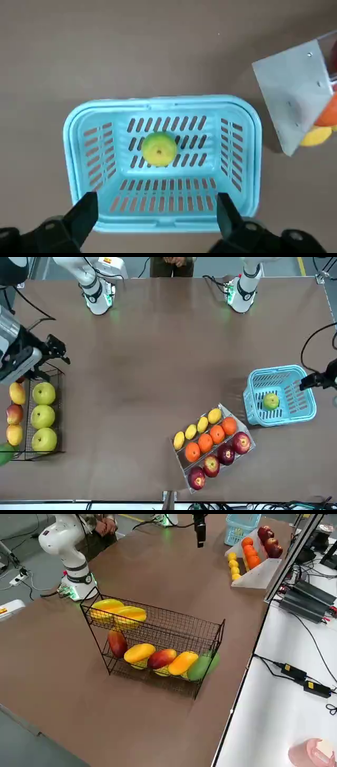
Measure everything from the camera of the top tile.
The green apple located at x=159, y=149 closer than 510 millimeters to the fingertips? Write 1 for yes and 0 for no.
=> 1
